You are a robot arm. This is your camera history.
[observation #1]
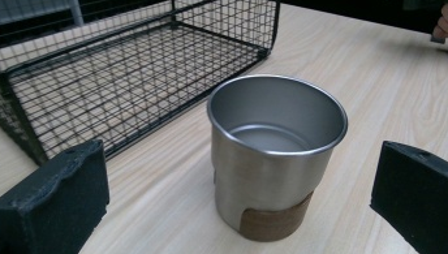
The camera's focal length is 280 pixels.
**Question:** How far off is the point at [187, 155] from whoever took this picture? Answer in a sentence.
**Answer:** In camera coordinates, the point at [187, 155] has a depth of 9.7 in.

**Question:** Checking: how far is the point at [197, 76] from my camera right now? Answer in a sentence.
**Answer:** Along the camera's viewing axis, the point at [197, 76] is 14.2 in out.

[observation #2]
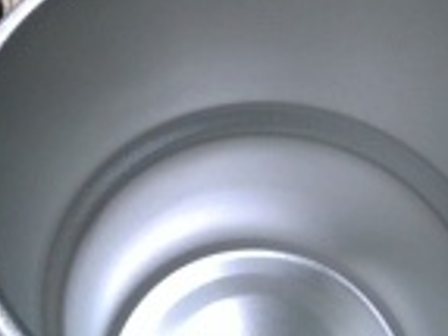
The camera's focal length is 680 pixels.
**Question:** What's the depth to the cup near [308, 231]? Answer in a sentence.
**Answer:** The camera is separated from the cup near [308, 231] by 4.3 in.

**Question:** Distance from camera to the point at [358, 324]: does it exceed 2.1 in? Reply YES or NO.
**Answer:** YES

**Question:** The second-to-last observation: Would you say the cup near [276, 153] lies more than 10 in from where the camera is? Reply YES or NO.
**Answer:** NO

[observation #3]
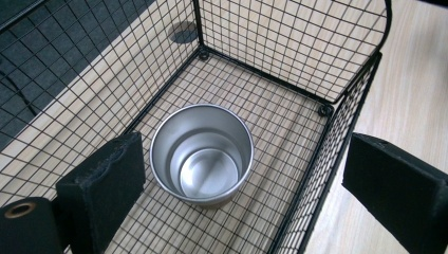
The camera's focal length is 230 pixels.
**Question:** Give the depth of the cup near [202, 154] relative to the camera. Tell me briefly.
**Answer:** The cup near [202, 154] is at a depth of 10.0 in.

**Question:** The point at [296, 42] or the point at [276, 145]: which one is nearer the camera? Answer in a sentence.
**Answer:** The point at [296, 42] and the point at [276, 145] differ in depth, and the closer of them is the point at [276, 145].

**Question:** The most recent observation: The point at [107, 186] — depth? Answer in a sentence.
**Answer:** The camera is separated from the point at [107, 186] by 2.5 in.

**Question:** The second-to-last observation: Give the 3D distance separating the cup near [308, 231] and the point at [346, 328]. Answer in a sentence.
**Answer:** The actual distance between the cup near [308, 231] and the point at [346, 328] is close to 0.6 in.

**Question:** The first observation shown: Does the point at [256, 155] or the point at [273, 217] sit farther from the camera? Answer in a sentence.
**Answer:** Of the two, the point at [256, 155] and the point at [273, 217], the farther is the point at [273, 217].

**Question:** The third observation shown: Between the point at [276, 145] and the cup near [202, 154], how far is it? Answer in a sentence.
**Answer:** The distance of the cup near [202, 154] from the point at [276, 145] is about 3.4 in.

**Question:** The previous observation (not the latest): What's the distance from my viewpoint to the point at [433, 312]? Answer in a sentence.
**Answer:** The camera sees the point at [433, 312] at a depth of 3.9 in.

